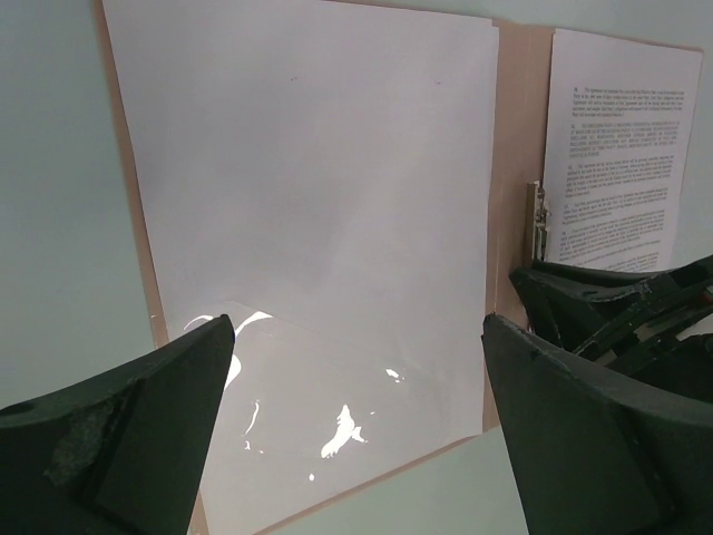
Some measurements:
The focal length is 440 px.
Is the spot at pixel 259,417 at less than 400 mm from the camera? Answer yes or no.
Yes.
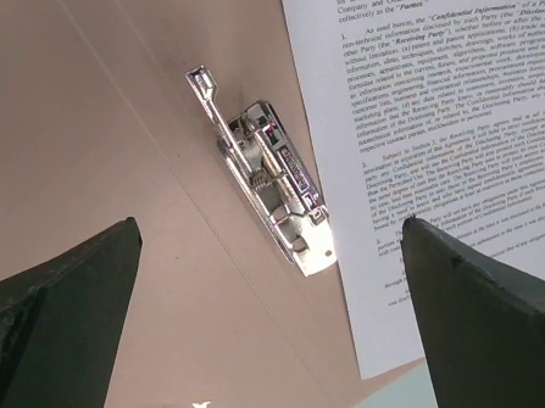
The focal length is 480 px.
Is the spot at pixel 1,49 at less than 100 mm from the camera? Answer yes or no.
No.
